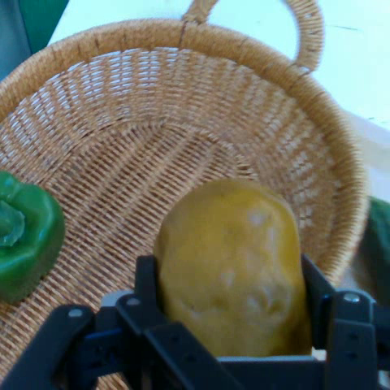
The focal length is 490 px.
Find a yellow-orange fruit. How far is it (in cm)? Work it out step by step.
Location: (231, 276)
Edges: (158, 280), (300, 262)
Size in pixels = √((300 - 158)² + (280 - 262)²) = 143 px
Actual size ≈ 4.5 cm
Depth = focal length · actual size / size in pixels = 490 · 4.5 / 143 = 15.4 cm
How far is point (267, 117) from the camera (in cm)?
38.9
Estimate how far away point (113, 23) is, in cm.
37.7
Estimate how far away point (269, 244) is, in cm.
15.2
